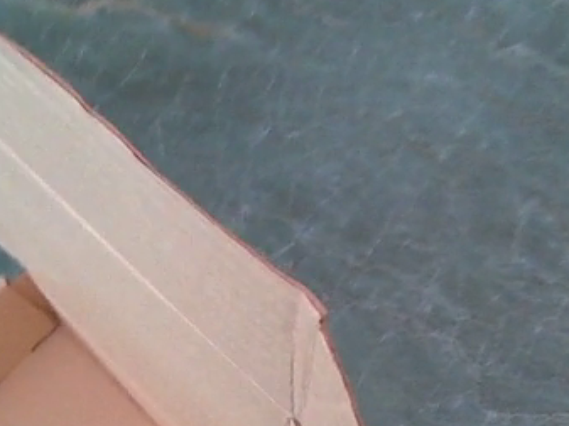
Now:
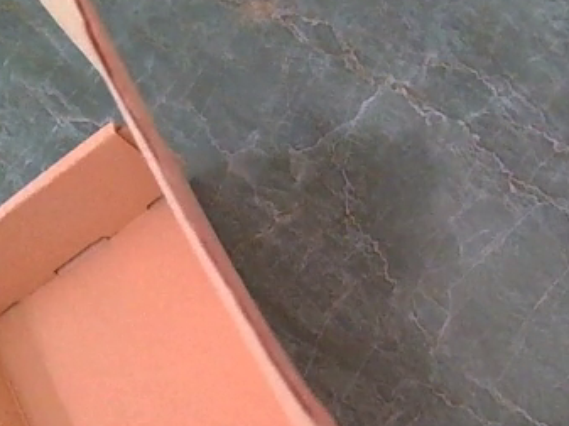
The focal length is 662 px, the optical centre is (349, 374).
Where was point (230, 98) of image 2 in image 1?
hidden
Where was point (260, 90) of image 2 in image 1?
hidden
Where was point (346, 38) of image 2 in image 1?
hidden
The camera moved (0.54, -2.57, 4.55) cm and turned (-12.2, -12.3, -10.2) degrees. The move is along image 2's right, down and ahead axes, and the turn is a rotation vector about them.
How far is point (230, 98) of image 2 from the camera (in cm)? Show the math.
In image 1: hidden, so can't triangulate
Estimated depth ≈ 24.9 cm
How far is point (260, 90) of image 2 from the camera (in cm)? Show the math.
In image 1: hidden, so can't triangulate
Estimated depth ≈ 24.6 cm
